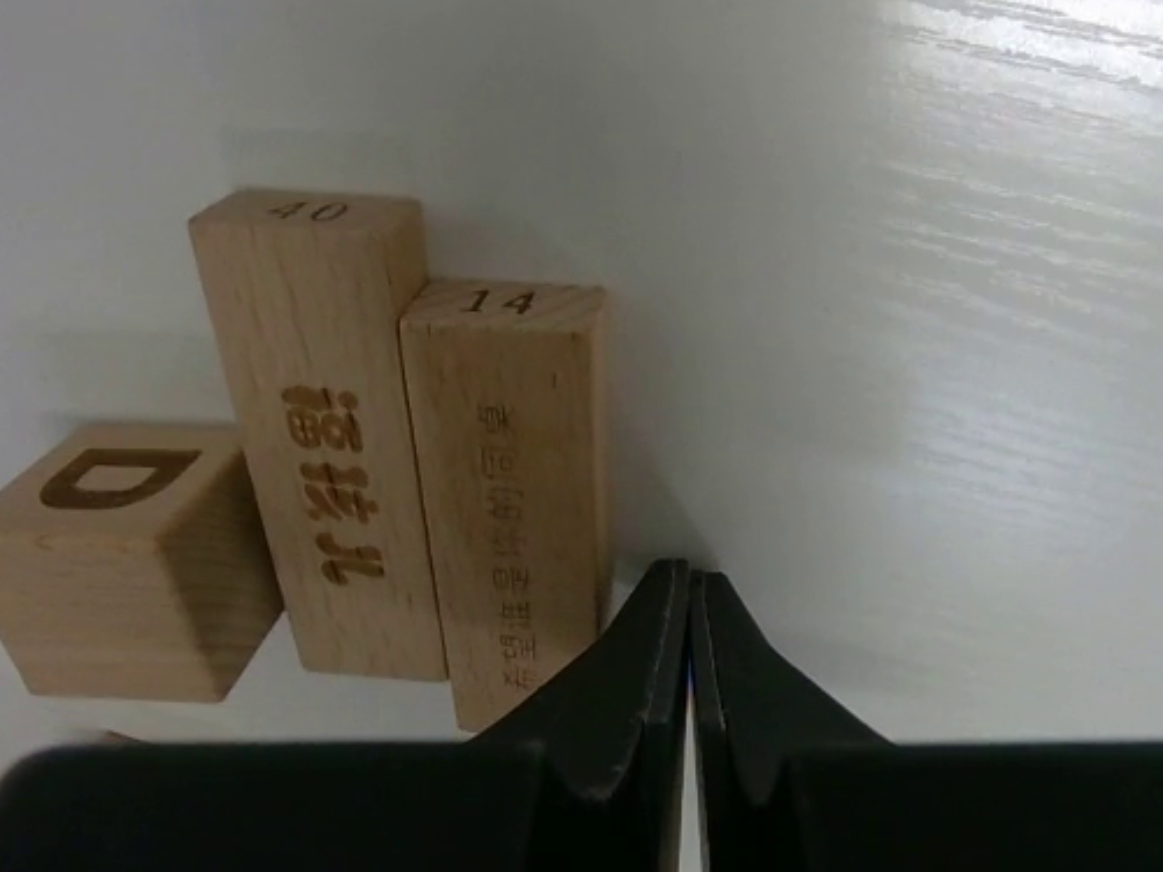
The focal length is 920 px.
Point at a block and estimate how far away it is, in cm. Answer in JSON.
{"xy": [115, 566], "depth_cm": 11.6}
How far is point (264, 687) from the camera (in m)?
0.167
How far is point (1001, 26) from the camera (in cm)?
10.3
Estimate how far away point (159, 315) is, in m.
0.129
